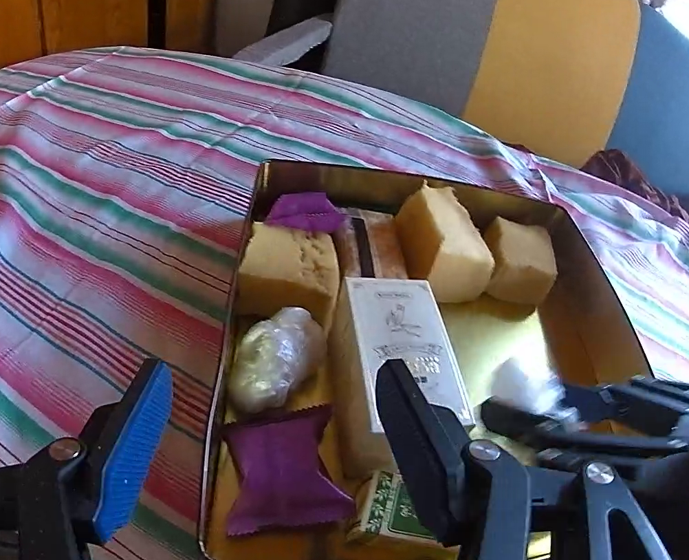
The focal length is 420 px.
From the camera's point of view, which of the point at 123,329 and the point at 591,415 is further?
the point at 123,329

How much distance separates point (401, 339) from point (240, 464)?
3.86 inches

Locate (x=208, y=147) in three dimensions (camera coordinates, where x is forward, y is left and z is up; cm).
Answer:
(39.4, 13.5, 13.4)

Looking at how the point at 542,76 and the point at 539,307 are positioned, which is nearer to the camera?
the point at 539,307

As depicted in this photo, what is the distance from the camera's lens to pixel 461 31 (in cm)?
86.4

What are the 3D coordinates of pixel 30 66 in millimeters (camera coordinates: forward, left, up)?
(488, 508, 355)

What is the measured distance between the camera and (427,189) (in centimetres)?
31.1

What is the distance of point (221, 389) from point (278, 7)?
1164 millimetres

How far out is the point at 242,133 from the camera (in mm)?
425

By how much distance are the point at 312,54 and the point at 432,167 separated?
72.8 centimetres

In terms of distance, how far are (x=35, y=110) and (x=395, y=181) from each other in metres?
0.448

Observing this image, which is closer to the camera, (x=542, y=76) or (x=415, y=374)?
(x=415, y=374)

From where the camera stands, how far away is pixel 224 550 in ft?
0.527

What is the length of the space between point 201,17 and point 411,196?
1213 mm

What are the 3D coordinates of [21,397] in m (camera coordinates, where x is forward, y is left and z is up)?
(0.184, 0.181, -0.073)

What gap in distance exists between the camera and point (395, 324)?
0.711 ft

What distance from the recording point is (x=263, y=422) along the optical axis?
0.196 meters

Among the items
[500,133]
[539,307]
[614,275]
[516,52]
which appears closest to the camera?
[539,307]

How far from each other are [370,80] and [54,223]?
0.893m

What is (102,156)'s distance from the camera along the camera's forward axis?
1.164ft

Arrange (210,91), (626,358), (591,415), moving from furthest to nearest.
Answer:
(210,91)
(626,358)
(591,415)

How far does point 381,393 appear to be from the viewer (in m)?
0.115

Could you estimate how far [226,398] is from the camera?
207 mm
